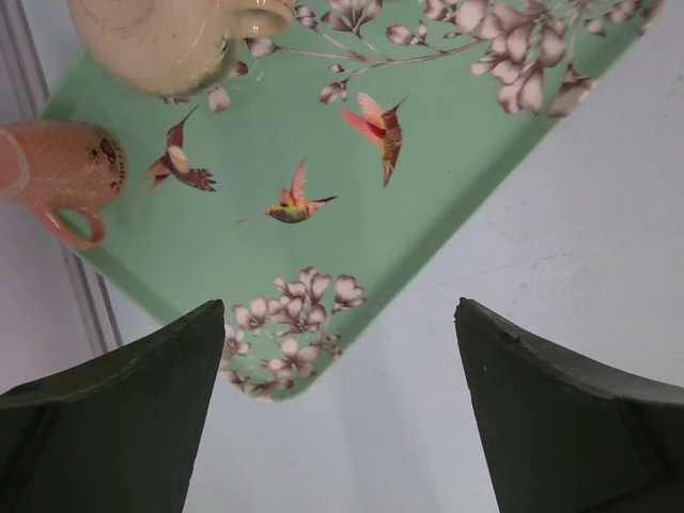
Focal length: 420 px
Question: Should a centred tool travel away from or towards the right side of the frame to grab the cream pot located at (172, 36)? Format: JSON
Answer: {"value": "away from"}

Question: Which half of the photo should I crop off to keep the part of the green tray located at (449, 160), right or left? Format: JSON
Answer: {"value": "left"}

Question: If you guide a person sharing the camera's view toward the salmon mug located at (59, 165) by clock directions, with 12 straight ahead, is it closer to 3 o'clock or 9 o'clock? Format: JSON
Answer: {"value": "9 o'clock"}

